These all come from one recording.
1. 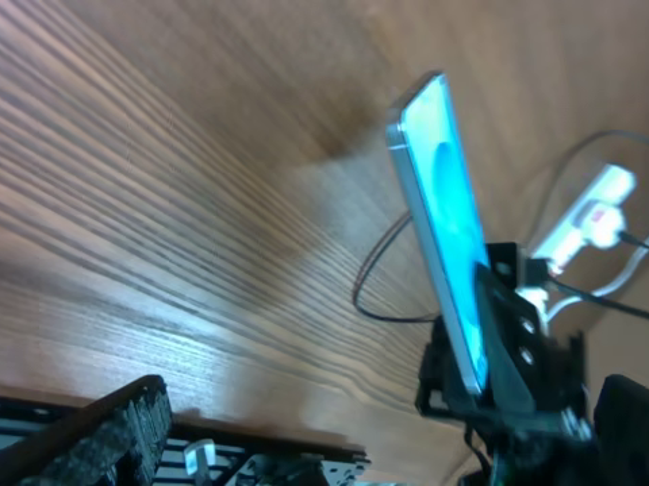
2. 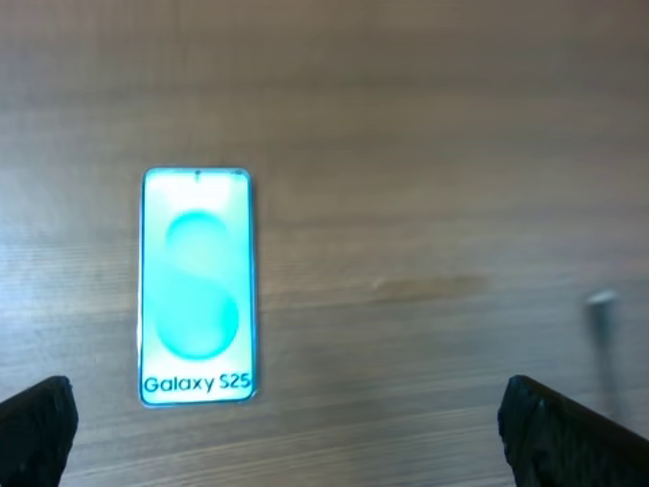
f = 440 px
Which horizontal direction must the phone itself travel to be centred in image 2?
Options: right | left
right
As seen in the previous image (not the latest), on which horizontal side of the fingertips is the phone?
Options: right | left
right
